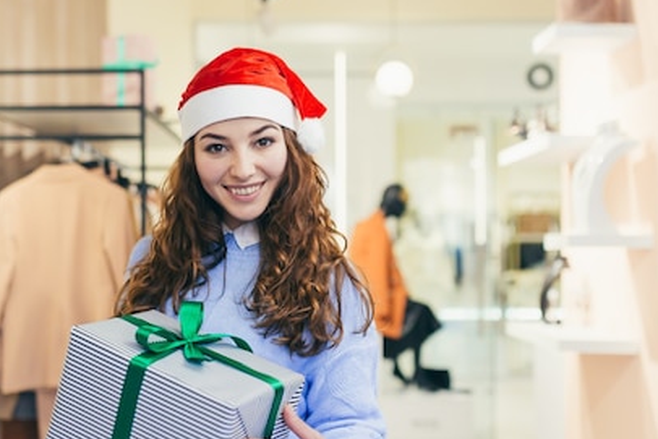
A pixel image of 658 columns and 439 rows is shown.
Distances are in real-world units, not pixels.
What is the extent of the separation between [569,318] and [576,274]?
0.50 ft

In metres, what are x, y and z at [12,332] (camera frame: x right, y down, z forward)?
(-1.05, 0.38, 2.85)

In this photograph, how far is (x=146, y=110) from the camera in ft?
10.4

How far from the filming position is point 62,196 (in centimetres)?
302

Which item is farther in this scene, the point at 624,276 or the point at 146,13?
the point at 146,13

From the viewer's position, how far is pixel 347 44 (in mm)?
5829

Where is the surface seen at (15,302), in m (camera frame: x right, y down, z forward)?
(-1.06, 0.28, 2.89)

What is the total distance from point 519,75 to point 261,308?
6.08 metres

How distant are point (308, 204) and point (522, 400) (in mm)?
6109

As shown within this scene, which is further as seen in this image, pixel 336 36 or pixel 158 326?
pixel 336 36

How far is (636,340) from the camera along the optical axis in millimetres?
2469

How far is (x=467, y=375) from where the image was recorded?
288 inches

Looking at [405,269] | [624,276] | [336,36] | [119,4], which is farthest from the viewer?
[405,269]

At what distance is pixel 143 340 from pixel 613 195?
1979 millimetres

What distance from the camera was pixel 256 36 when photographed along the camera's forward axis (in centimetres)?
560

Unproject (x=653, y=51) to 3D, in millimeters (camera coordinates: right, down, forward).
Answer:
(858, -445, 2359)

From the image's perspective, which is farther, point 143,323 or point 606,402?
point 606,402

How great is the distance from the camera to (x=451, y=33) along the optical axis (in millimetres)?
5606

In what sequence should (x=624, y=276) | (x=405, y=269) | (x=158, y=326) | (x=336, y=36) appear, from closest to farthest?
(x=158, y=326) → (x=624, y=276) → (x=336, y=36) → (x=405, y=269)

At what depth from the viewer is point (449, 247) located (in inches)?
279

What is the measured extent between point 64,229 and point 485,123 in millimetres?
4783

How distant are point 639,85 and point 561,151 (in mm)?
337

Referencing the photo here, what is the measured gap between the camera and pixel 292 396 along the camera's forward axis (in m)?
1.11
